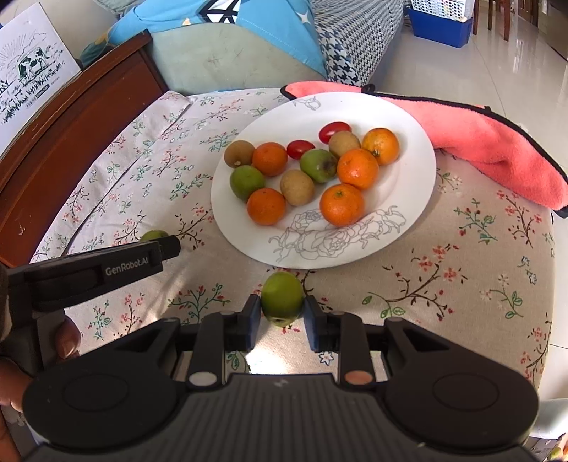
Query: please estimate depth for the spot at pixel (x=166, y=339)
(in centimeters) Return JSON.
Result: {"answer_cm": 7.3}
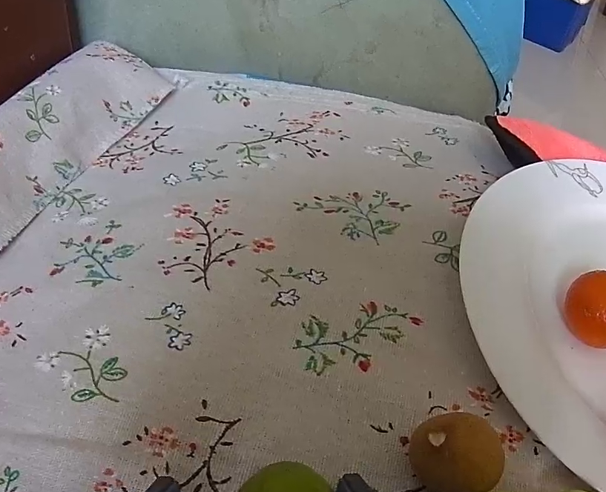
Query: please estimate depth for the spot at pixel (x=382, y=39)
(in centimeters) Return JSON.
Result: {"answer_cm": 36.1}
